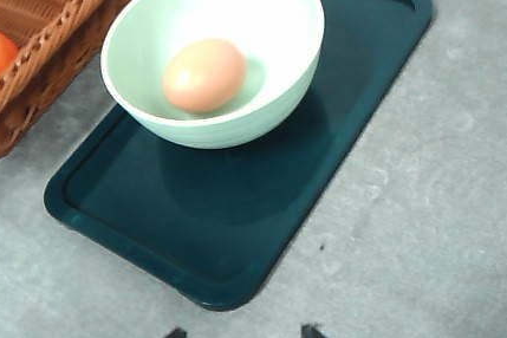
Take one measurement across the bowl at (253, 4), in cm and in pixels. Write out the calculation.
Real size ≈ 12.5 cm
Opposite edges: (102, 53), (318, 53)
Apparent size = 318 − 102 = 216 px
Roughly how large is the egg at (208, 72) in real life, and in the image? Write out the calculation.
Real size ≈ 5.5 cm
Opposite edges: (175, 106), (234, 46)
Apparent size = √((234 − 175)² + (106 − 46)²) = 84 px
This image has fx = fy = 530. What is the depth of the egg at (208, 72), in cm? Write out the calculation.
Distance from the camera = focal length × real size ÷ apparent size = 530 × 5.5 ÷ 84 = 34.7 cm
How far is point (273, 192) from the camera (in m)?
0.32
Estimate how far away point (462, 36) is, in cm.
35.6
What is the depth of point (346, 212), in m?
0.31
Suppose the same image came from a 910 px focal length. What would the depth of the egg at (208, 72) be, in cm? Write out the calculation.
Distance from the camera = focal length × real size ÷ apparent size = 910 × 5.5 ÷ 84 = 59.6 cm
